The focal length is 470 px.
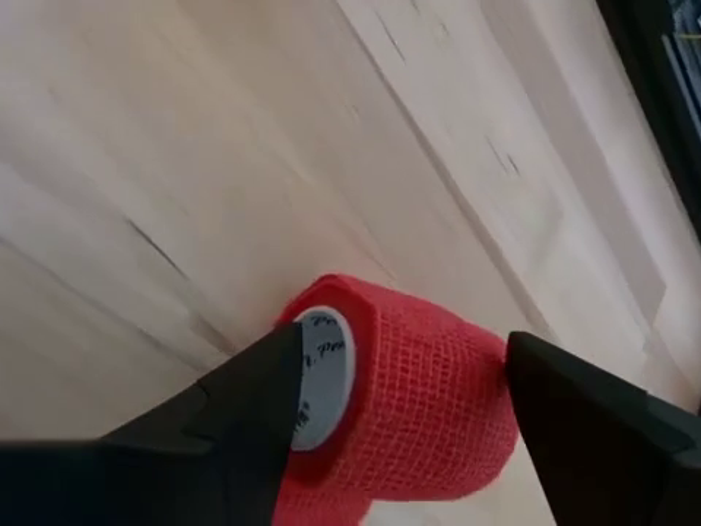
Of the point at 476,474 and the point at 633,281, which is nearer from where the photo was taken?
the point at 476,474

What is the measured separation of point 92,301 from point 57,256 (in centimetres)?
1.2

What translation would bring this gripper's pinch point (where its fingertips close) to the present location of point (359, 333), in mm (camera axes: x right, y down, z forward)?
(-12, -5, -15)

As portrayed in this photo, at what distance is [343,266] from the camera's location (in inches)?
5.50

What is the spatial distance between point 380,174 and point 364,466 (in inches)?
3.51

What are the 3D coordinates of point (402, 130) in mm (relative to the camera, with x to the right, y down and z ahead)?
(17, -43, 154)

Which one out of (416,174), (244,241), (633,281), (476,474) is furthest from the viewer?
(633,281)

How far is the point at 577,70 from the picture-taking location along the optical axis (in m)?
0.214

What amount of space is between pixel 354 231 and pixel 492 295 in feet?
0.214

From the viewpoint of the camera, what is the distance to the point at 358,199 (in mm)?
144

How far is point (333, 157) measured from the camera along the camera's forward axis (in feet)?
0.457

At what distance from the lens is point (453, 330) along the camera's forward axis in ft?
0.343

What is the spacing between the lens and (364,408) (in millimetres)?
87

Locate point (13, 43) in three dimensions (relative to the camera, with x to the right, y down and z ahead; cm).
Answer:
(-6.9, -4.5, 9.8)

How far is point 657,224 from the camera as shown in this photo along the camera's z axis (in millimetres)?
250

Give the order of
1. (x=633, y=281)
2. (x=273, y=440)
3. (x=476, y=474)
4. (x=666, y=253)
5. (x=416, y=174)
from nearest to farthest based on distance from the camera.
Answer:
1. (x=273, y=440)
2. (x=476, y=474)
3. (x=416, y=174)
4. (x=633, y=281)
5. (x=666, y=253)

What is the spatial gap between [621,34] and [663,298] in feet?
0.457

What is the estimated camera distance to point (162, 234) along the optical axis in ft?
0.369

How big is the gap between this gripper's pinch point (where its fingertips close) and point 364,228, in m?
0.047

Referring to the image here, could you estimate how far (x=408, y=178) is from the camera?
6.09 inches

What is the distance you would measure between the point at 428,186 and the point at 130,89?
9.3cm

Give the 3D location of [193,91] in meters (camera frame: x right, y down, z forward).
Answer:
(-0.039, -0.042, 0.118)

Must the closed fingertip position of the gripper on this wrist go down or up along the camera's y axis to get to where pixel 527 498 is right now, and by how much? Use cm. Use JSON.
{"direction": "down", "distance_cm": 7.2}

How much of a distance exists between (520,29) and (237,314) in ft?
0.536

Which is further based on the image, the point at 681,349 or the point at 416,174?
the point at 681,349

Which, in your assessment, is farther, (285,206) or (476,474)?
(285,206)

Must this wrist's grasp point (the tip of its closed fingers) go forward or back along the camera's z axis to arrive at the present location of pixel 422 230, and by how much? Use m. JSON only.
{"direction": "forward", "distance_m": 0.048}
